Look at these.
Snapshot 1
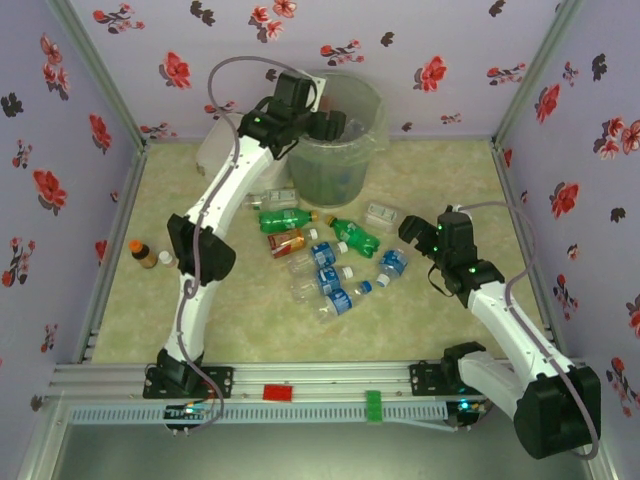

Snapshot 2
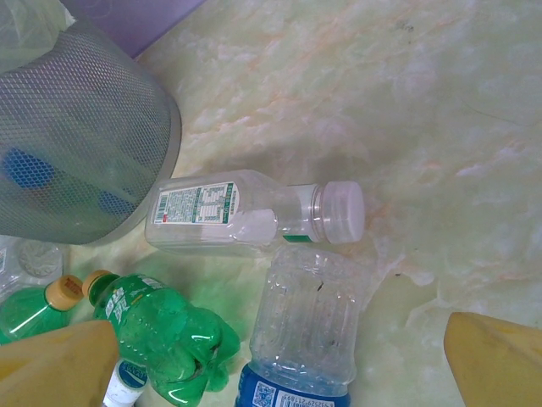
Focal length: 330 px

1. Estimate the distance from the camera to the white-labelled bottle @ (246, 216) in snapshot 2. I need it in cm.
~21.9 centimeters
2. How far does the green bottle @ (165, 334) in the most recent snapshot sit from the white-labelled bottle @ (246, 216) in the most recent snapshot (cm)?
~9.4 centimeters
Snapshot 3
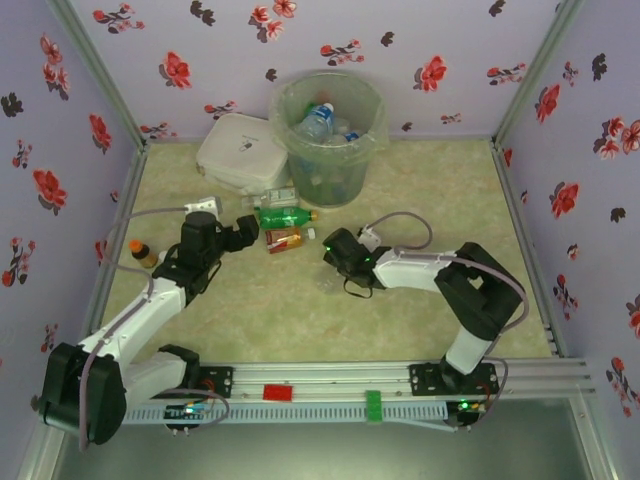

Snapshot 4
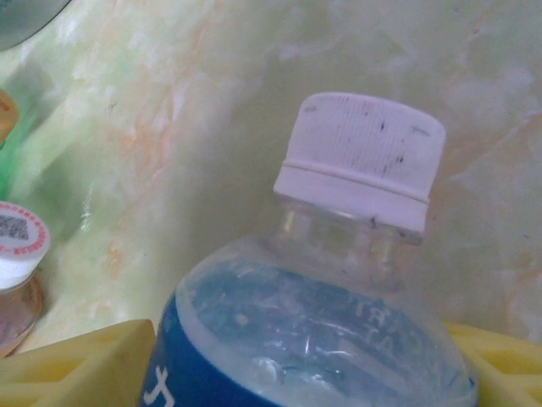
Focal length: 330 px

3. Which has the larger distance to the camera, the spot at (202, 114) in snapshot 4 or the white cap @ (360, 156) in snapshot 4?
The spot at (202, 114) in snapshot 4
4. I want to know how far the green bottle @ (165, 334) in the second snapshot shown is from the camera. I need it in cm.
~21.6 centimeters
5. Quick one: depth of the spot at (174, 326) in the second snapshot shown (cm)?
~21.9 centimeters
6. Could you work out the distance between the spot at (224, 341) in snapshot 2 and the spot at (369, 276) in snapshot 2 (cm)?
~10.8 centimeters
